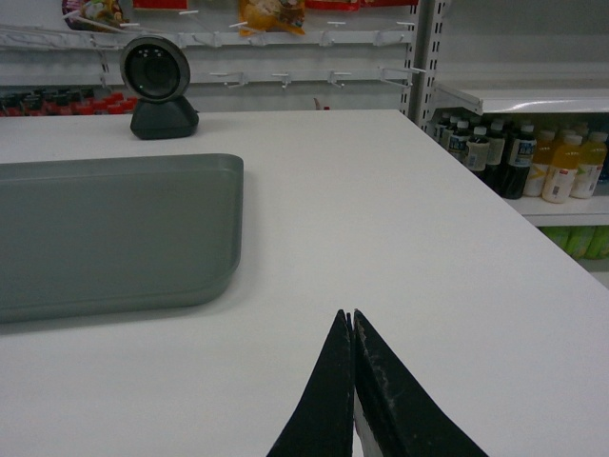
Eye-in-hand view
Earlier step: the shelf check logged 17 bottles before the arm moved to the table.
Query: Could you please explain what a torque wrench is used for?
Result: A torque wrench is used to tighten a nut or bolt to a specific torque.
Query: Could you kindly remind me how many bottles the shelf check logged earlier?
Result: The earlier shelf check logged 17 bottles.
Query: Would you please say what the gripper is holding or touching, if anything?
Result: The gripper doesn't appear to be holding or touching any object.
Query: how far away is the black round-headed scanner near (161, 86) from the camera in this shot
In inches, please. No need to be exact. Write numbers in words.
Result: twenty-two inches
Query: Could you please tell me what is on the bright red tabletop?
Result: The tabletop is actually white, and a flat grey tray-like object and a black device rest on it.
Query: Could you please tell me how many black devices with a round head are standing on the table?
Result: There is one black device with a round head on the table.
